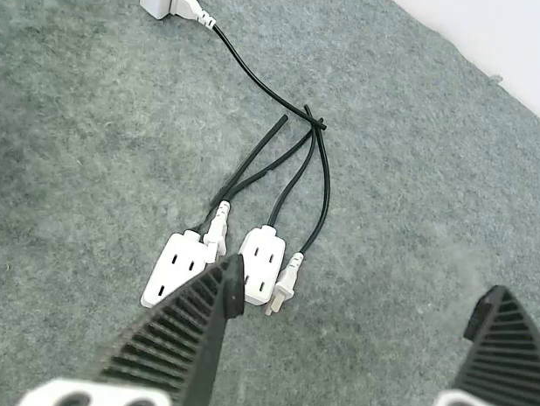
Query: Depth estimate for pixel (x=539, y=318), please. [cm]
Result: Approximately 36.7 cm
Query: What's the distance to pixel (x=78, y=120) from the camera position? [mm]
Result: Approximately 282 mm
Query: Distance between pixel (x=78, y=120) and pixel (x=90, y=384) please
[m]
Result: Approximately 0.251 m
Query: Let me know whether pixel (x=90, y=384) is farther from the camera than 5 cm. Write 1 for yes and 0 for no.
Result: 1
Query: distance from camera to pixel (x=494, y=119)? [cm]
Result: Approximately 43.9 cm
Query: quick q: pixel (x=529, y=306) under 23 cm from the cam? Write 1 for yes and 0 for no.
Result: 0
